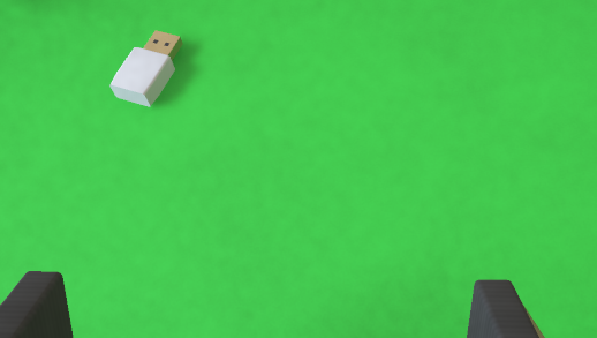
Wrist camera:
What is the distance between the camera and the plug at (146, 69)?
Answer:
~238 millimeters
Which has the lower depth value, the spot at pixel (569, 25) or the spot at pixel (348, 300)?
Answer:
The spot at pixel (348, 300)
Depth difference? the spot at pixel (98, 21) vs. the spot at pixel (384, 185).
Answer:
~56 millimeters
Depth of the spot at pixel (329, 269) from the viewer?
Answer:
~198 millimeters
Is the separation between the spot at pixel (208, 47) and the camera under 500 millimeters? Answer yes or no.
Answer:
Yes
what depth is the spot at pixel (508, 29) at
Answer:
~242 millimeters
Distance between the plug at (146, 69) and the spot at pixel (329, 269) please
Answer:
~107 millimeters
